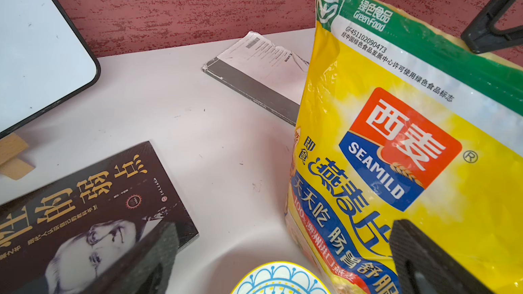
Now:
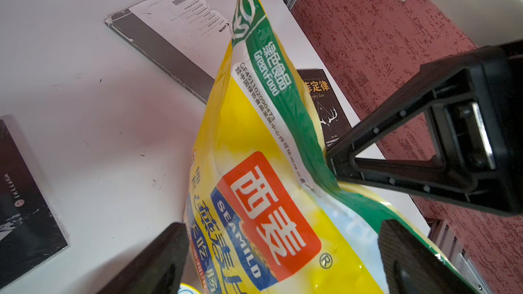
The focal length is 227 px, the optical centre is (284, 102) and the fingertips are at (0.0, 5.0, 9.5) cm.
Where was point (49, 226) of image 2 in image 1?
[184, 217]
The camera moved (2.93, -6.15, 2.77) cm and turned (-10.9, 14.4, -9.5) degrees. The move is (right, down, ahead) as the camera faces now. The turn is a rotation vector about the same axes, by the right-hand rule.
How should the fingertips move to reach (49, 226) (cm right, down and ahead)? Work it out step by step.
Same point in image 1: (184, 217)
Lens distortion: small
Corrected for the turn = (184, 217) rotated by (10.9, -14.4, 9.5) degrees = (100, 157)
Disparity in y = 157 − 226 = -69 px
Pixels from centre = 157 − 102 = 55 px
Depth = (focal length × move down − pixels from centre × move ahead) / disparity = (227 × (-6.15) − 55 × 2.77) / (-69) = (-1396.05 − 152.35) / (-69) = -1548.4 / (-69) = 22.4 cm
Right of the camera ≈ -23.3 cm
Down from the camera ≈ 11.5 cm
From the fingertips = (right, down, depth) − fingertips = (-23.3, 11.5, 22.4) − (0.0, 5.0, 9.5) = (-23.3, 6.5, 12.9) cm
Between the fingers? no
